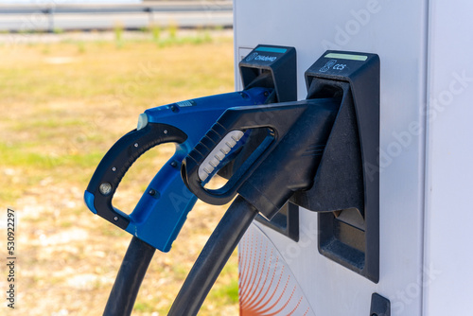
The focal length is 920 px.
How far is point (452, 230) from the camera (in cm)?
106.1
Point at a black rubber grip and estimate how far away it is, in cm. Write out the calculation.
Pixel: (124, 163)
Endpoints: (95, 207), (159, 123)
Apparent size = √((159 - 95)² + (207 - 123)²) = 106 px
Physical size ≈ 13.7 cm
Distance = focal length · physical size / apparent size = 920 · 13.7 / 106 = 118.9 cm
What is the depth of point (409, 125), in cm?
104.7
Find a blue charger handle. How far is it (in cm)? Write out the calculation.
Pixel: (167, 181)
Endpoints: (114, 224), (253, 88)
Apparent size = √((253 - 114)² + (224 - 88)²) = 194 px
Physical size ≈ 25.6 cm
Distance = focal length · physical size / apparent size = 920 · 25.6 / 194 = 121.4 cm
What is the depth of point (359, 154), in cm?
109.3
